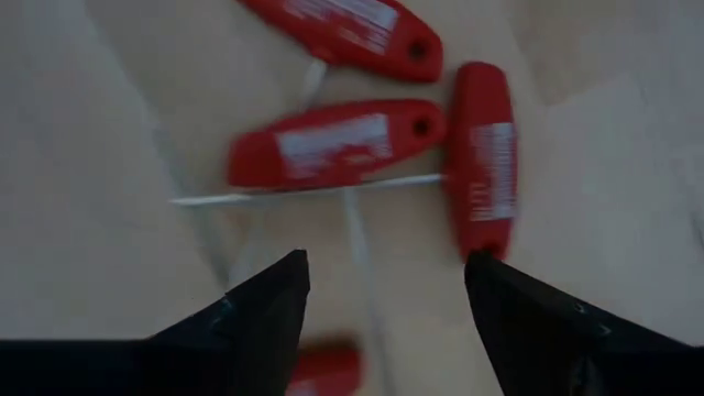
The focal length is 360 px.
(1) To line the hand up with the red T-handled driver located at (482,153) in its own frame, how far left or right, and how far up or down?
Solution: 3.1cm to the right, then 2.9cm up
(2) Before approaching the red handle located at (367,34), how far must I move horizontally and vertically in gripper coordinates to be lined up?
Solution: 0.6cm to the left, then 6.5cm up
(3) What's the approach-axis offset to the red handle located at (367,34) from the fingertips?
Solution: 2.5cm
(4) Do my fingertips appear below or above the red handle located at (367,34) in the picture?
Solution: below
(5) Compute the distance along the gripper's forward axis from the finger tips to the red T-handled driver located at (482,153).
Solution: 1.8cm
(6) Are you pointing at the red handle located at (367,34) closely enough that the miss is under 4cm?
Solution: no
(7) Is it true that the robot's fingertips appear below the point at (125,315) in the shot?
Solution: no
